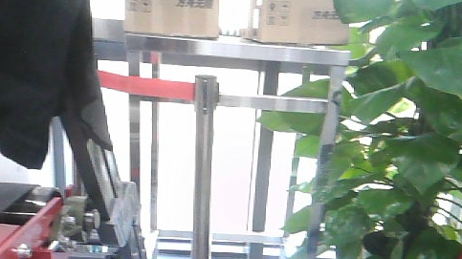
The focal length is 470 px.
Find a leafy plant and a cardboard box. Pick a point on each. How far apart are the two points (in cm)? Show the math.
Leafy plant: pixel (409, 191), depth: about 125.0 cm
Cardboard box: pixel (163, 10), depth: about 128.9 cm
Offset across the image: about 82.4 cm
Depth offset = 128.9 - 125.0 = 3.9 cm
Total distance = sqrt(offset across the image^2 + depth offset^2) = sqrt(82.4^2 + 3.9^2) = 82.5 cm
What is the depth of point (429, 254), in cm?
122.3
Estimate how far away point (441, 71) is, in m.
1.04
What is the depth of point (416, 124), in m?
1.28
